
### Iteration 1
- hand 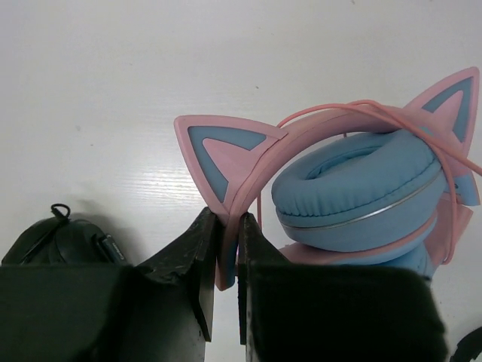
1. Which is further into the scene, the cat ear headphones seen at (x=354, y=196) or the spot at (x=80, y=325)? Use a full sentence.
Between the cat ear headphones seen at (x=354, y=196) and the spot at (x=80, y=325), the one lying at greater depth is the cat ear headphones seen at (x=354, y=196).
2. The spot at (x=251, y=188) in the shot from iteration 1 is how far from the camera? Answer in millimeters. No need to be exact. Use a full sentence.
The camera sees the spot at (x=251, y=188) in the shot from iteration 1 at a depth of 134 millimetres.

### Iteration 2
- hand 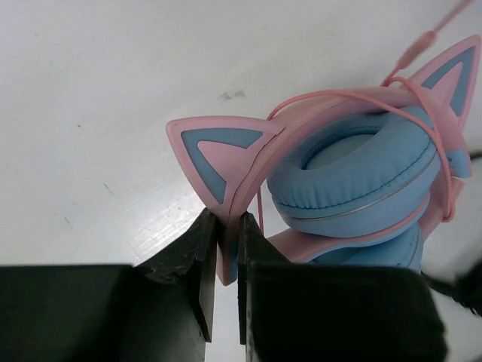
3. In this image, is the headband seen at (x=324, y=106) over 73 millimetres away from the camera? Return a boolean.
true
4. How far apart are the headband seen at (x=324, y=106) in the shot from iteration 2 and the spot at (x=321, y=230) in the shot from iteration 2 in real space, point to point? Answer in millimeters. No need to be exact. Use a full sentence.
The segment joining the headband seen at (x=324, y=106) in the shot from iteration 2 and the spot at (x=321, y=230) in the shot from iteration 2 has a length of 60 millimetres.
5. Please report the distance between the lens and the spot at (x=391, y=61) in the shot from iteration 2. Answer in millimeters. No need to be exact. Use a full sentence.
The spot at (x=391, y=61) in the shot from iteration 2 appears at a camera distance of 304 millimetres.
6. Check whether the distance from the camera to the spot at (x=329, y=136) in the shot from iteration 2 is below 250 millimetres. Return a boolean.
true
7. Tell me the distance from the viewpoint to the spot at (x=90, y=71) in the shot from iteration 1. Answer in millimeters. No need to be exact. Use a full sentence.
The spot at (x=90, y=71) in the shot from iteration 1 lies at roughly 368 millimetres from the camera.
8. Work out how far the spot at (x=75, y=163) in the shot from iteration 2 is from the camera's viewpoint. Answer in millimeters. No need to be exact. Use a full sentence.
The camera's distance to the spot at (x=75, y=163) in the shot from iteration 2 comes out to 336 millimetres.
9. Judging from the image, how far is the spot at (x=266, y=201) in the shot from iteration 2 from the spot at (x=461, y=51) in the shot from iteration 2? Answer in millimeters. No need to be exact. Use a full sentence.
The 3D distance between the spot at (x=266, y=201) in the shot from iteration 2 and the spot at (x=461, y=51) in the shot from iteration 2 comes to 214 millimetres.
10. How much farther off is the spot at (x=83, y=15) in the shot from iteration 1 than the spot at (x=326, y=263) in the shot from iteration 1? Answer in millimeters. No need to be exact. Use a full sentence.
The range offset of the spot at (x=83, y=15) in the shot from iteration 1 beyond the spot at (x=326, y=263) in the shot from iteration 1 is 221 millimetres.
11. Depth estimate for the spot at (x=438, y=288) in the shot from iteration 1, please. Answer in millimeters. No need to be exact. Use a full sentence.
The z-distance from the camera to the spot at (x=438, y=288) in the shot from iteration 1 is 331 millimetres.
